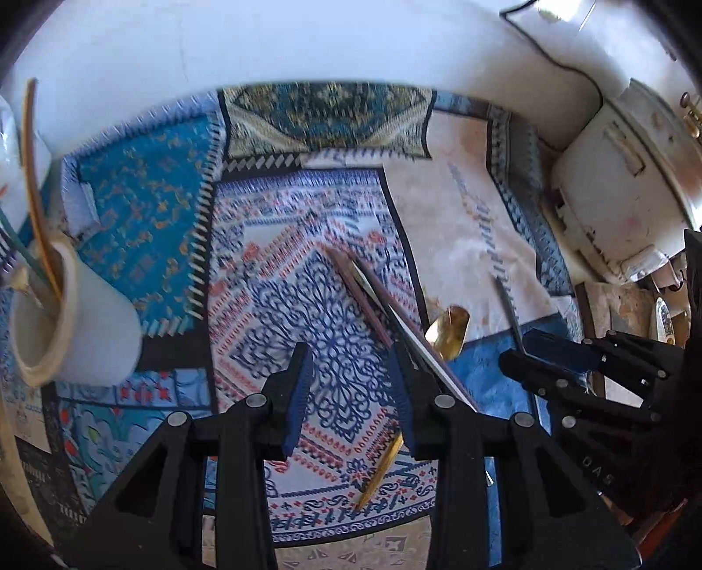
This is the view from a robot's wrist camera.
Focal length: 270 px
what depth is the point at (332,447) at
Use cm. ~16.7 centimetres
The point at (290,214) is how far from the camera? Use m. ~0.233 metres
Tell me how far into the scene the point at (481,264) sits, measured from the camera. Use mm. ~250 millimetres
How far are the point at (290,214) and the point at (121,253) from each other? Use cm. ~17.4 centimetres
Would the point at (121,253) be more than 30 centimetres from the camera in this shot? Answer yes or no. no
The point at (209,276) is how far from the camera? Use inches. ~7.8 inches
